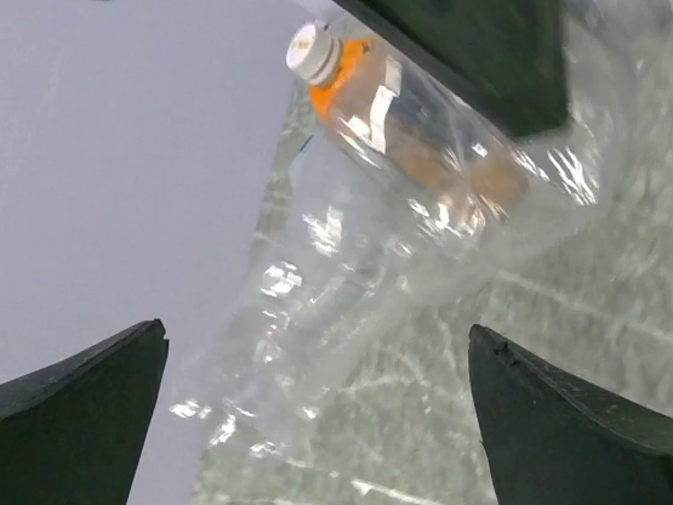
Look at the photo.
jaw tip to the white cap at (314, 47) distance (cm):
22
